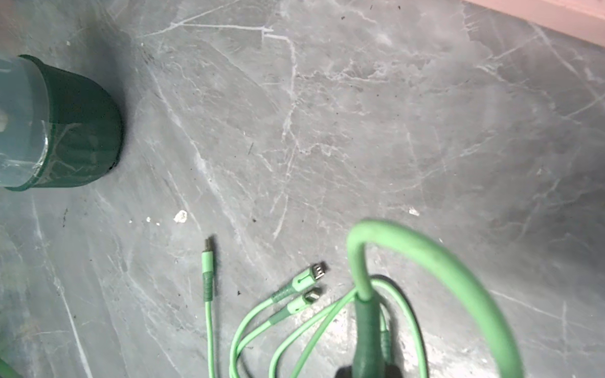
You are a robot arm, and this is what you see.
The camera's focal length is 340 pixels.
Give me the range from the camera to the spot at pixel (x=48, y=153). 27.0 cm
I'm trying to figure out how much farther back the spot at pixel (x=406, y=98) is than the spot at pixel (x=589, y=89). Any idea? 4.7 cm
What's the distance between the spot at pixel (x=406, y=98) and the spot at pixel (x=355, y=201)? 6.0 cm
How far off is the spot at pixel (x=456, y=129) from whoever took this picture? 16.4 cm
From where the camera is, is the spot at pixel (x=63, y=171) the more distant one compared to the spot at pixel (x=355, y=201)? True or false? True
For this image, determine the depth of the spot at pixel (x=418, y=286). 17.4 cm
